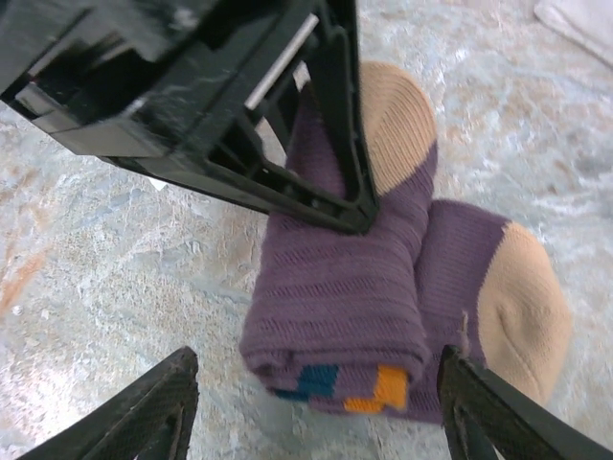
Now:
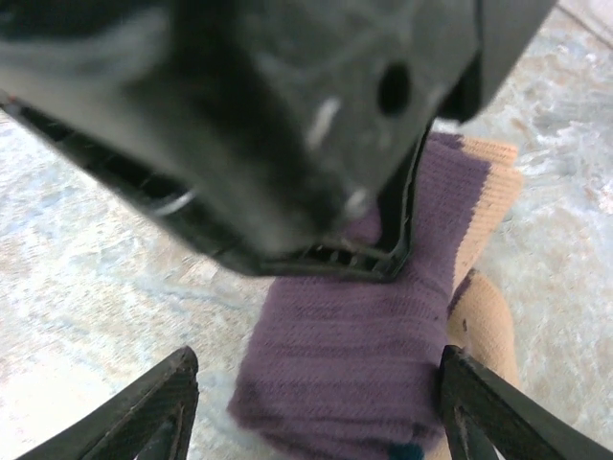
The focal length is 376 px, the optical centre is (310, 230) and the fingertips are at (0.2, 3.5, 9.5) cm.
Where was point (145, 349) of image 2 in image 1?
[198, 347]
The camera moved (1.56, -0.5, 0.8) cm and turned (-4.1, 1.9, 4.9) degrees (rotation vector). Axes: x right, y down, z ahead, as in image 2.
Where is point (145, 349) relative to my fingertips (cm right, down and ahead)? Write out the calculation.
Same point in image 1: (198, 347)
Lens distortion: small
Corrected for the turn = (198, 347) rotated by (4.1, -1.9, -4.9) degrees = (196, 329)
Disparity in x = 196 - 145 = 51 px
Pixels from centre = 196 - 310 = -114 px
Depth = (focal length · move right - pixels from centre · move ahead) / disparity = (376 · 1.56 - (-114) · 0.8) / 51 = (586.56 - (-91.2)) / 51 = 677.76 / 51 = 13.3 cm
Right of the camera = (x - centre x) · depth / focal length = (145 - 310) · 13.3 / 376 = -5.8 cm
Down from the camera = (y - centre y) · depth / focal length = (349 - 230) · 13.3 / 376 = 4.2 cm
From the fingertips = (right, down, depth) - fingertips = (-5.8, 4.2, 13.3) - (0.2, 3.5, 9.5) = (-6.0, 0.7, 3.8) cm
Between the fingers? no
